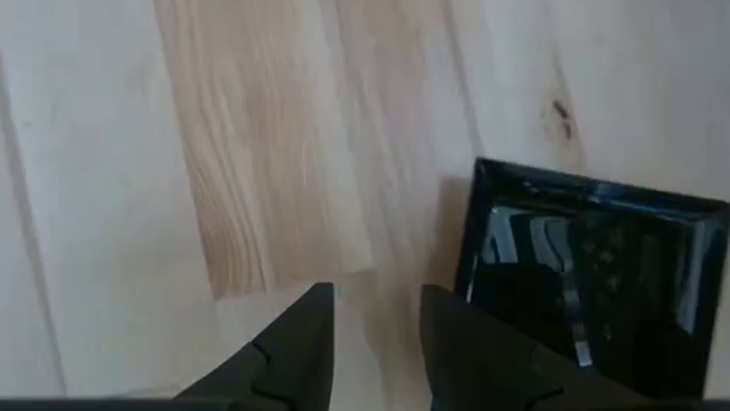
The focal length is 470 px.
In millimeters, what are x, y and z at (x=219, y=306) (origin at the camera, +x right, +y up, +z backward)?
(-39, -27, -122)

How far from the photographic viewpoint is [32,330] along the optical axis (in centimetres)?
11.8

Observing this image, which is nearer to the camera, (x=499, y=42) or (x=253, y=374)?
(x=253, y=374)

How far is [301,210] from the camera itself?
125 mm

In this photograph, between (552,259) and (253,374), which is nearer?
(253,374)

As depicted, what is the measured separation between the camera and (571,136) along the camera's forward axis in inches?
5.15

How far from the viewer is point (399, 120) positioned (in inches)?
5.05

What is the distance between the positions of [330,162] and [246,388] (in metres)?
0.076

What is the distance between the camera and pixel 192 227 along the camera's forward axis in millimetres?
123

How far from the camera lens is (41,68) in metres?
0.123

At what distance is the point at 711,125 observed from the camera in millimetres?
134

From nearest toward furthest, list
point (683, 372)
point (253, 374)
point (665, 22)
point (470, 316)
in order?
point (253, 374), point (470, 316), point (683, 372), point (665, 22)

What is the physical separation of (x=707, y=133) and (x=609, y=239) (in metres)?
0.048

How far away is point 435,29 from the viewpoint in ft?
0.429

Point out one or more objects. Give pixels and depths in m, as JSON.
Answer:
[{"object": "square plate", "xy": [593, 285], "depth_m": 0.114}]

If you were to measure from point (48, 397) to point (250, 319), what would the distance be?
0.059 metres

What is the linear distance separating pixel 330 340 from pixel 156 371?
0.061 meters

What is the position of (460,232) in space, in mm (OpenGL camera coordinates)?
(25, -7, -127)
